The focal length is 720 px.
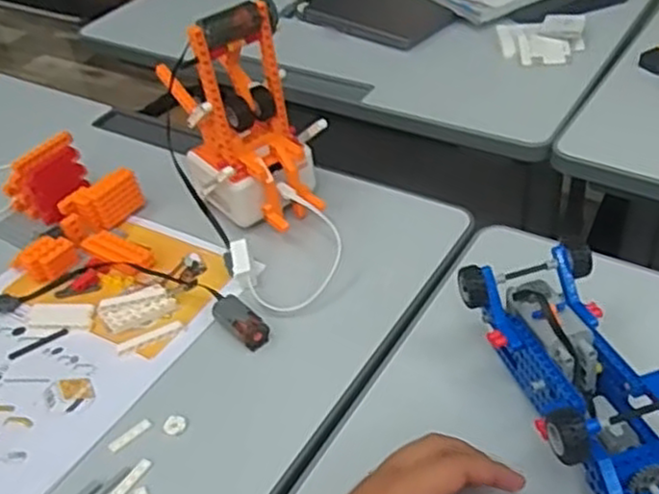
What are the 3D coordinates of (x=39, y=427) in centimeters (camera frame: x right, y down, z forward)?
(-21.2, 13.5, 54.4)

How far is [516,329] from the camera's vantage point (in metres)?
0.481

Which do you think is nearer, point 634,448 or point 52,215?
point 634,448

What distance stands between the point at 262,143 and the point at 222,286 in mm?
132

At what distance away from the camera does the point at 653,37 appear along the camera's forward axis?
88.1 cm

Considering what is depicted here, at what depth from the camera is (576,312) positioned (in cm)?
46.7

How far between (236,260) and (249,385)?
12.3 centimetres

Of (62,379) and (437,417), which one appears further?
(62,379)

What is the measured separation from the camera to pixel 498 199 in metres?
1.065

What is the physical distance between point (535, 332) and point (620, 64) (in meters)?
0.513

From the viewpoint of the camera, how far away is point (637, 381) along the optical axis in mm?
421

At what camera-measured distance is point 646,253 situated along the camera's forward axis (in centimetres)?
99.9

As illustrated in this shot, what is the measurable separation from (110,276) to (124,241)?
0.155 feet

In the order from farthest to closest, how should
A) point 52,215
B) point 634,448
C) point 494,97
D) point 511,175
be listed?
point 511,175, point 494,97, point 52,215, point 634,448

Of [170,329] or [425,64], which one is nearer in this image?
[170,329]

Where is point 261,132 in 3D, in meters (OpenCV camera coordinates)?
(-0.057, -0.099, 0.651)

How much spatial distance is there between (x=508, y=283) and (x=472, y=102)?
40.1 centimetres

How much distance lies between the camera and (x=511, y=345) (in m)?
0.477

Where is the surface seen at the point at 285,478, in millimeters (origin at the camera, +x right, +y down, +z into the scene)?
(-29, 157, 480)

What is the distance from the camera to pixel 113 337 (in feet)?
1.969

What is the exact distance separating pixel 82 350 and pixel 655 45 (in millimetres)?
728

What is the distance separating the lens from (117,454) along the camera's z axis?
0.511m

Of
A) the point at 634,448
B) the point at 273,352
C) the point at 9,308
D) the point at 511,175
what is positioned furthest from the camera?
the point at 511,175
